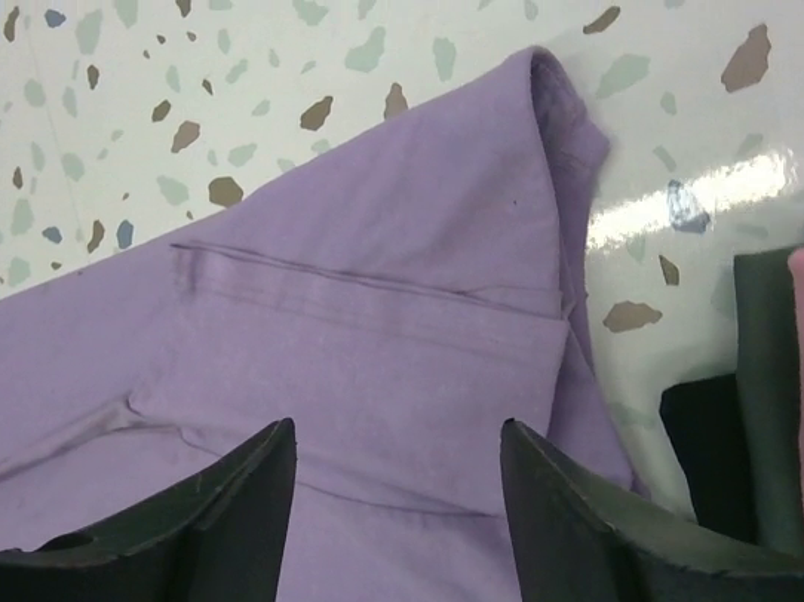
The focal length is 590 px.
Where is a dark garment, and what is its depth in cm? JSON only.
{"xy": [702, 418], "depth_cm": 19.4}
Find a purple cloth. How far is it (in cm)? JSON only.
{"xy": [387, 300], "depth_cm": 26.5}
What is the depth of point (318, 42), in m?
0.263
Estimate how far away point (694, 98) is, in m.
0.210
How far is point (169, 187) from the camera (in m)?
0.303
